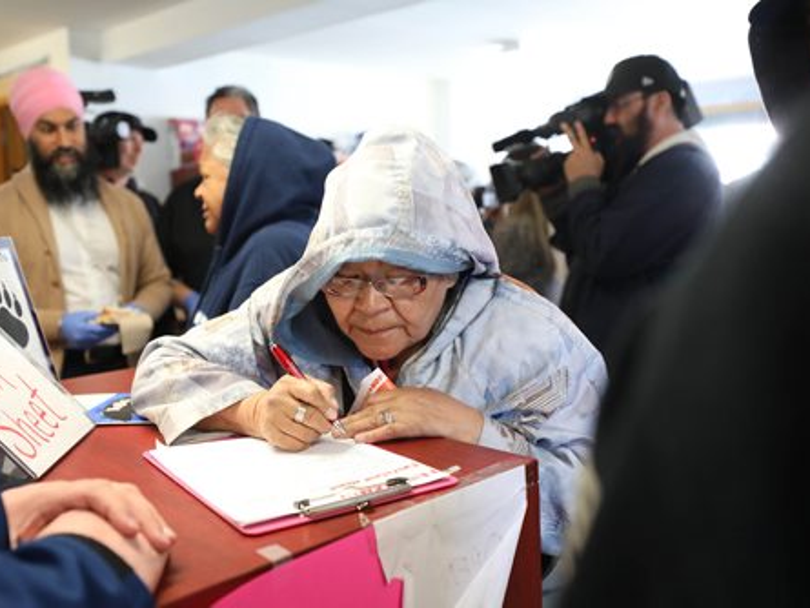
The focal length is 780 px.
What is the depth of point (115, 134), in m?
2.982
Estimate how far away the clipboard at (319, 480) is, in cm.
72.8
